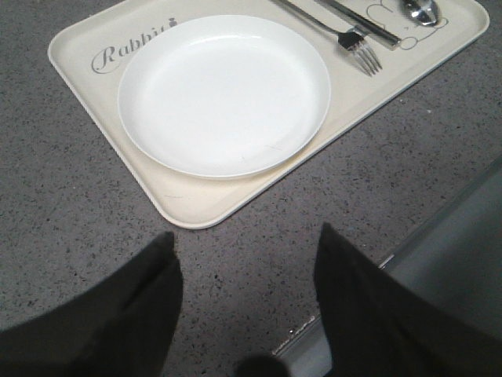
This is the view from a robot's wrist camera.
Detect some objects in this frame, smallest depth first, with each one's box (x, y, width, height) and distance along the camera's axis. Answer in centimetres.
white plate: [118, 15, 213, 163], 35.1 cm
silver fork: [276, 0, 106, 76], 36.3 cm
silver knife: [315, 0, 87, 49], 38.2 cm
cream tray: [48, 0, 441, 229], 38.5 cm

